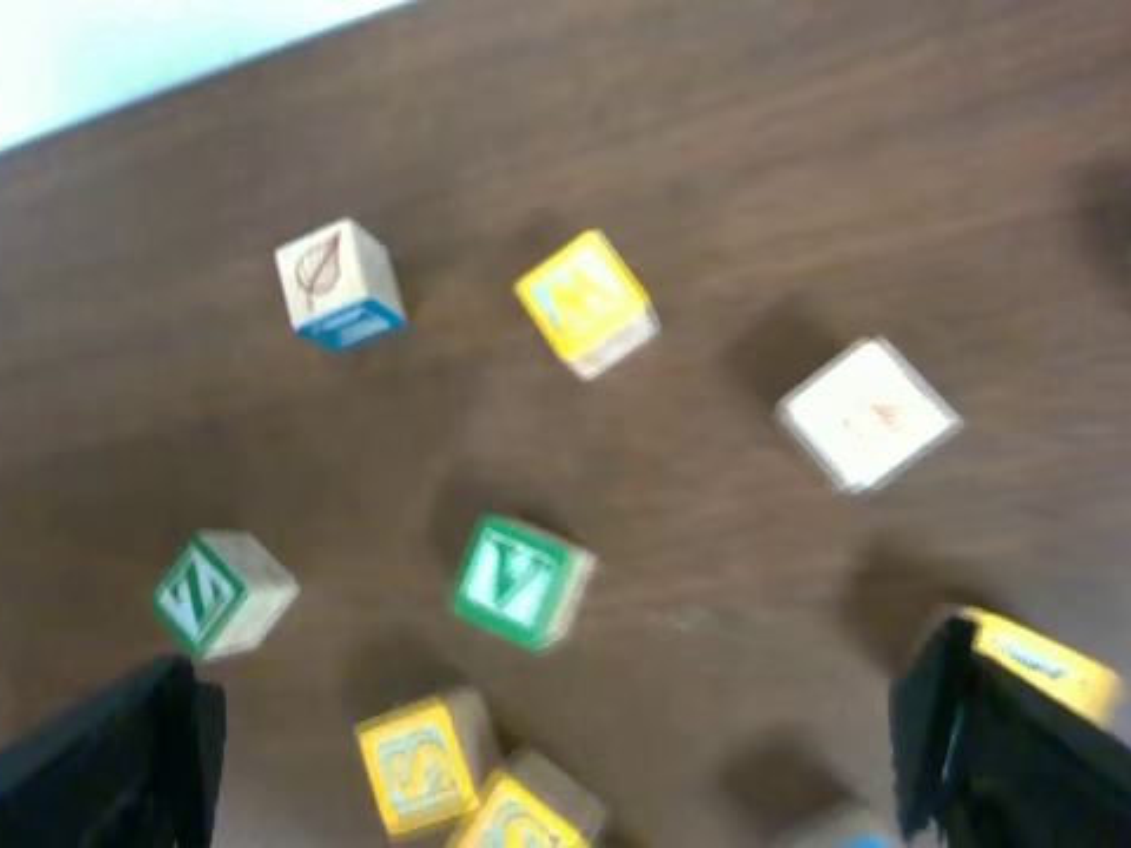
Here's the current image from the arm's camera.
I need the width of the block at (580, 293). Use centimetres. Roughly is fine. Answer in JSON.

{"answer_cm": 3}

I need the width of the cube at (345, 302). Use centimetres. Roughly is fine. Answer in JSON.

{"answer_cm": 4}

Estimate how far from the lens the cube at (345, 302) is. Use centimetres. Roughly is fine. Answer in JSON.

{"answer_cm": 25}

